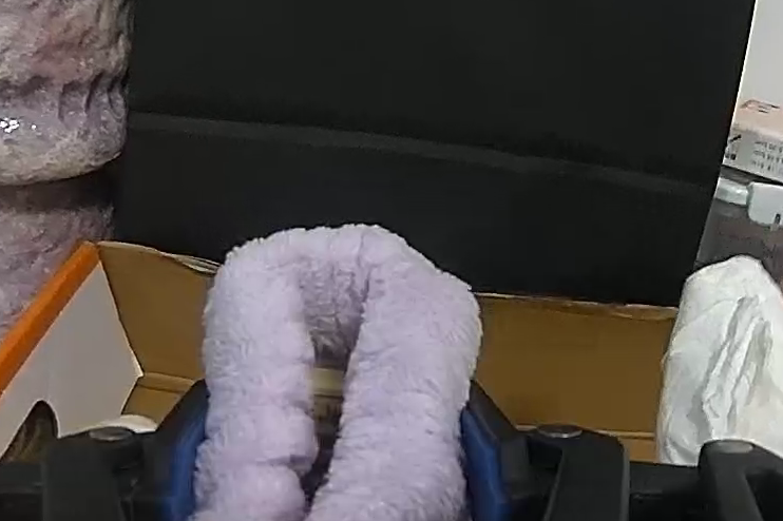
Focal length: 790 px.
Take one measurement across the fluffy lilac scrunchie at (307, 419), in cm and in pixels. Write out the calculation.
Real span ≈ 3.9 cm
Opposite edges: (207, 419), (459, 420)
Span in pixels = √((459 - 207)² + (420 - 419)²) = 252 px
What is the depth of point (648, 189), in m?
0.32
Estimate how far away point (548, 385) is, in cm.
33.4
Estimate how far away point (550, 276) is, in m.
0.33
